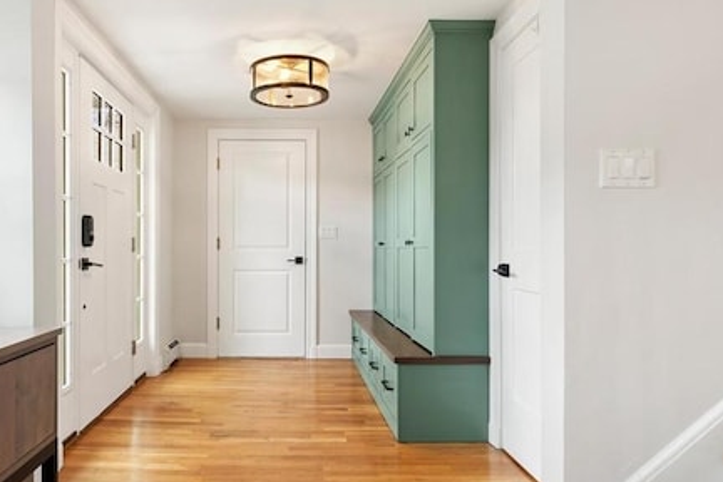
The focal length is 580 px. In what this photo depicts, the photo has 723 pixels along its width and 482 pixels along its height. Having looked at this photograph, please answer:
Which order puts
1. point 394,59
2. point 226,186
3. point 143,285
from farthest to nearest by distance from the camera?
1. point 226,186
2. point 143,285
3. point 394,59

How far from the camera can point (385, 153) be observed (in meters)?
4.51

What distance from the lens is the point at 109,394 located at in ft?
11.3

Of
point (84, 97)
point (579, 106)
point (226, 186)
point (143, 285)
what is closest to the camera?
point (579, 106)

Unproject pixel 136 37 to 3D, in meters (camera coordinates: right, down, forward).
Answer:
(-1.20, -1.09, 2.95)

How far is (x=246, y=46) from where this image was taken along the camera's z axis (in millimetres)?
3144

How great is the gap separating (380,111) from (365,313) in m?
1.68

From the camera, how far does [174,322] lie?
16.6 ft

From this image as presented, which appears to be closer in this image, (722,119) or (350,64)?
(722,119)

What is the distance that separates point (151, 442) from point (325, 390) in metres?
1.42

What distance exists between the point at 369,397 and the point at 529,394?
4.81 ft

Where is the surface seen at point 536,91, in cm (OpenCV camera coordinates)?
(73, -64, 255)

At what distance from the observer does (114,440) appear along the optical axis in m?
2.92

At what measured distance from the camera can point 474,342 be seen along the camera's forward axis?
308 cm

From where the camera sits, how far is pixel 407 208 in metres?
3.72

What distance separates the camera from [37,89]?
1.62 meters

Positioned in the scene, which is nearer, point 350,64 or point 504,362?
point 504,362

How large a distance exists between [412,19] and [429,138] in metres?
0.62

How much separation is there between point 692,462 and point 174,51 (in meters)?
2.97

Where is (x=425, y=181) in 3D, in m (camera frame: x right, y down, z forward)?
(0.34, -0.33, 3.25)

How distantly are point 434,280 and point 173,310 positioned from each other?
2.89 m

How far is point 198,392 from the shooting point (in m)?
3.92

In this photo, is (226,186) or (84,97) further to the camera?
(226,186)
